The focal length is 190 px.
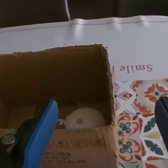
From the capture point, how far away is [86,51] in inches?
12.10

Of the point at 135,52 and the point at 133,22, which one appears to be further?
the point at 133,22

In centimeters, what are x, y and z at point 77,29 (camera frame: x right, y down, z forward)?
(-2.4, -17.7, 61.4)

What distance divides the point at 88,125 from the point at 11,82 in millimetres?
172

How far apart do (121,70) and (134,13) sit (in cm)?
41.8

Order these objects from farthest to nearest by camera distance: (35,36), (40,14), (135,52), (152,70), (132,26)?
(40,14) → (35,36) → (132,26) → (135,52) → (152,70)

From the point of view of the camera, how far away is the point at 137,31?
557 mm

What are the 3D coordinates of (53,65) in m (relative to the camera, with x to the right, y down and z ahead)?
(-0.053, -0.031, 0.331)

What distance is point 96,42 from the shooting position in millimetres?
550

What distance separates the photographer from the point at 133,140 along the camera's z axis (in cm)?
33.2

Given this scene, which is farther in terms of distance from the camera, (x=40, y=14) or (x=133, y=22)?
(x=40, y=14)

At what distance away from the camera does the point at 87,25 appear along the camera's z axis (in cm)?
61.8

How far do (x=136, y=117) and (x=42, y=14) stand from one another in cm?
53.9

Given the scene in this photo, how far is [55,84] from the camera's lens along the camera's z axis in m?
0.366

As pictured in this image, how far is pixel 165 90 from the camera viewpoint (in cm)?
39.3

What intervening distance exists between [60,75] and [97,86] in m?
0.072

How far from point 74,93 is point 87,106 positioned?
0.038 m

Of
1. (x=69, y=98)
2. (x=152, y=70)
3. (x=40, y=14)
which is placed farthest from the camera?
(x=40, y=14)

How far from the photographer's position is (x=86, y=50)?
306mm

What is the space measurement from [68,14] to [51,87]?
16.17 inches

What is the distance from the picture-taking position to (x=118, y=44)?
0.526 metres

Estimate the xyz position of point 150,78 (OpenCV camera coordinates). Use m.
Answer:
(0.152, -0.011, 0.424)

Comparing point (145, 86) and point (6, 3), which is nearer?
point (145, 86)
